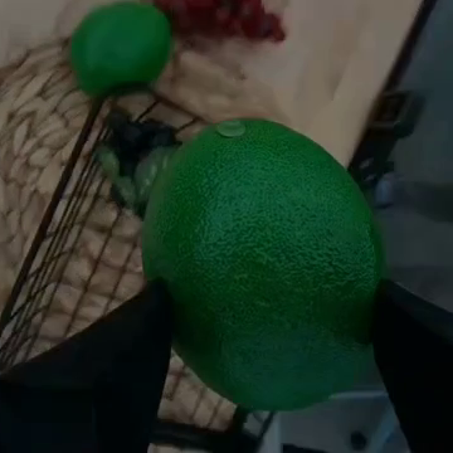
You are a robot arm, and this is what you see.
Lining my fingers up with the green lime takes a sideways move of 0.4 centimeters left.
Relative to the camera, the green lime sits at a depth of 9.1 centimeters.
